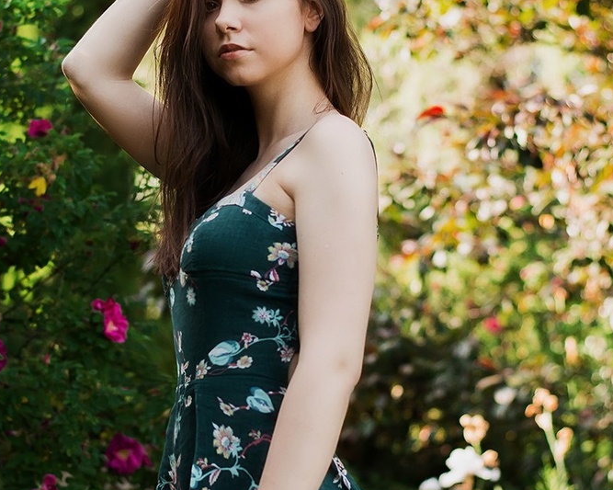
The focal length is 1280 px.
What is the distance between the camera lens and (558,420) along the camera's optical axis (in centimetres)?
591

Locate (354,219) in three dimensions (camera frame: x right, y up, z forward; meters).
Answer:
(0.06, 0.03, 1.59)

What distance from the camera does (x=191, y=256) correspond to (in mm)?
1658

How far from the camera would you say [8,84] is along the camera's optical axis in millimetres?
2967

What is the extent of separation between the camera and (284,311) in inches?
65.1

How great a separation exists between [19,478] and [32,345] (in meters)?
0.31

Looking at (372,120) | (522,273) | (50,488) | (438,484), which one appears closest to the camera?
(50,488)

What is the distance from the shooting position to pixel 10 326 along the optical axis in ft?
9.46

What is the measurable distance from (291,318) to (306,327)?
0.31 ft

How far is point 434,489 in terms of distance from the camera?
5.13 meters

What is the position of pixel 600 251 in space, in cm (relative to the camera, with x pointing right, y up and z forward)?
(92, -2, 409)

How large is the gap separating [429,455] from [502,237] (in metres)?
3.08

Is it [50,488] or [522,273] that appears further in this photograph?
[522,273]

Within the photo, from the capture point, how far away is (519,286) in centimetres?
622

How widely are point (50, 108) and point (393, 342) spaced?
303 centimetres

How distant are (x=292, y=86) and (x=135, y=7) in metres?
0.37

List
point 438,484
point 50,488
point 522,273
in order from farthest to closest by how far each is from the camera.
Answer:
1. point 522,273
2. point 438,484
3. point 50,488

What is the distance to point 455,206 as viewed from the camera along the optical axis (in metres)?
4.21

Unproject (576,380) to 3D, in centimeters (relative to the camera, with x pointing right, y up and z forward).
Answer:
(126, -63, 605)

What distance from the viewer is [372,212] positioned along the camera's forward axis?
5.29 ft

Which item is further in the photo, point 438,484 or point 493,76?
point 438,484

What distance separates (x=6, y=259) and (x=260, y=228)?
1.39 meters
